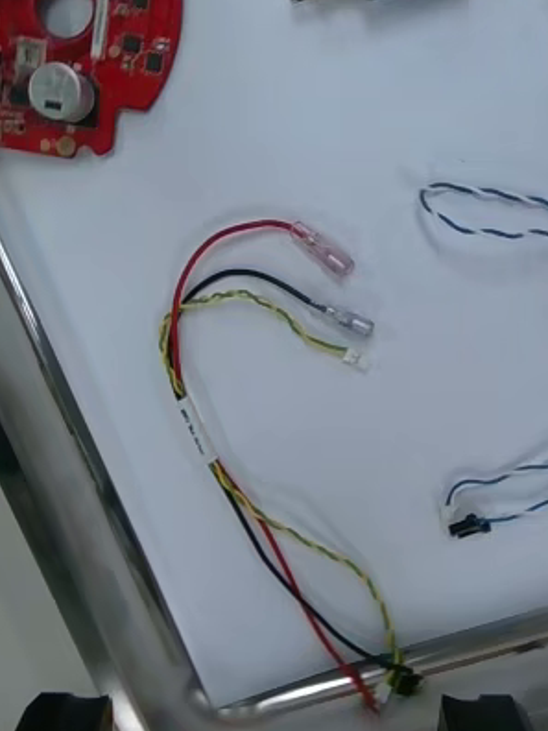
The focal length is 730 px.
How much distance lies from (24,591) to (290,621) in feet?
0.35

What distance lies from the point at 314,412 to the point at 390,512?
4.1cm

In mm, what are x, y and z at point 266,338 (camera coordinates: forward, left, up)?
(238, 2, 9)

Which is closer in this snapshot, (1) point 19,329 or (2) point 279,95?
(2) point 279,95

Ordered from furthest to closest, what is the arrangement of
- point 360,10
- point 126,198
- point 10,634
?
point 10,634, point 126,198, point 360,10

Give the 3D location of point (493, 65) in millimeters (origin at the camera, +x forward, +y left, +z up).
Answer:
(210, -64, 87)

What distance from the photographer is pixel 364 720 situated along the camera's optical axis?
0.785 feet

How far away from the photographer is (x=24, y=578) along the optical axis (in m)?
0.28

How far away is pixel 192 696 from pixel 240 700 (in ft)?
0.06

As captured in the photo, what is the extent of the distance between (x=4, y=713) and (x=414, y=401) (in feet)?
0.69

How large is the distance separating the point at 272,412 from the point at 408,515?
0.06m

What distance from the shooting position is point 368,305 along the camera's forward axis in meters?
0.23

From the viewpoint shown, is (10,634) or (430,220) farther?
(10,634)

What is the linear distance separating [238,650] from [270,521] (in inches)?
2.03

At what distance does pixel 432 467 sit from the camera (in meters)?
0.23

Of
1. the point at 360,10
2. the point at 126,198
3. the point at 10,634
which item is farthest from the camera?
the point at 10,634

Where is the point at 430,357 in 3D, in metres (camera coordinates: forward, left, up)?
(0.228, -0.049, 0.003)

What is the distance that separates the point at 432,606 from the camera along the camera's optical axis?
243 mm

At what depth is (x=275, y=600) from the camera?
254 millimetres

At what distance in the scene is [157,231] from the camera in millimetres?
239

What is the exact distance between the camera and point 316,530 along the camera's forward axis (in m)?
0.25

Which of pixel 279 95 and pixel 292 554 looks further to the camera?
pixel 292 554

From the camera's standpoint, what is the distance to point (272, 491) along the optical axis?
0.810ft
